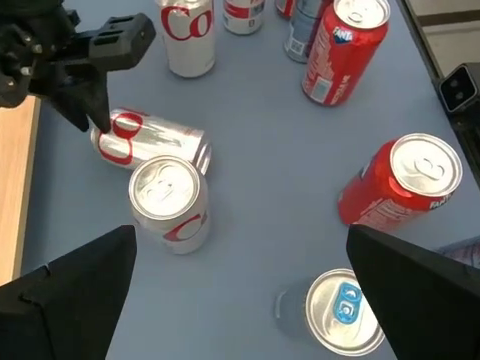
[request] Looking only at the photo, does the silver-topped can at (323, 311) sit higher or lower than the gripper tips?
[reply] The silver-topped can at (323, 311) is lower in the photo.
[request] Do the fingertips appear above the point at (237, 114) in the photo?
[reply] No.
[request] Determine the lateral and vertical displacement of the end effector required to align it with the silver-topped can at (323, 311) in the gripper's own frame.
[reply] Go 56 mm right and 81 mm down.
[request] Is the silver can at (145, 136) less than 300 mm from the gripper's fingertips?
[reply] Yes.
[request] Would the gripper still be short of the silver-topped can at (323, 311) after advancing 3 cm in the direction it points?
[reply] Yes.
